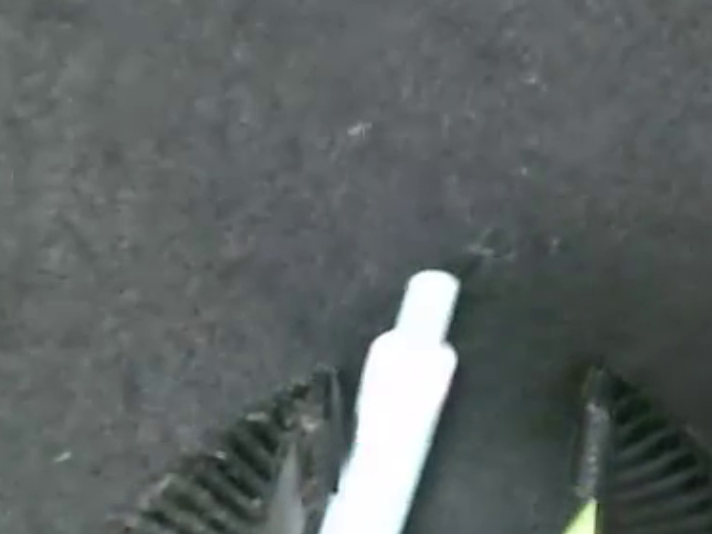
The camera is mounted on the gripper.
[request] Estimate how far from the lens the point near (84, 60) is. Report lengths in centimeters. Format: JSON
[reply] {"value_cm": 10.9}
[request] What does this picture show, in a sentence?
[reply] It shows a close view of a white, pen-like object between the two ribbed fingers of a gripper, over a dark grey surface.
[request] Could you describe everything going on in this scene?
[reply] A white, stick-like object with a narrower tip, perhaps a pen or marker, lies between two dark, ribbed gripper fingers. Beneath it is a dark grey surface with a few pale specks and smudges. A bit of yellow-green shows at the bottom edge by the right finger.
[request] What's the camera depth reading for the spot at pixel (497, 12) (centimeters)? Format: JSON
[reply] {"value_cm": 10.4}
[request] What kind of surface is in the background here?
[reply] It's a dark grey, slightly mottled surface with a few light specks on it.
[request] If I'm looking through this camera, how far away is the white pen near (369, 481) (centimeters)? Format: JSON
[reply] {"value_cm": 12.3}
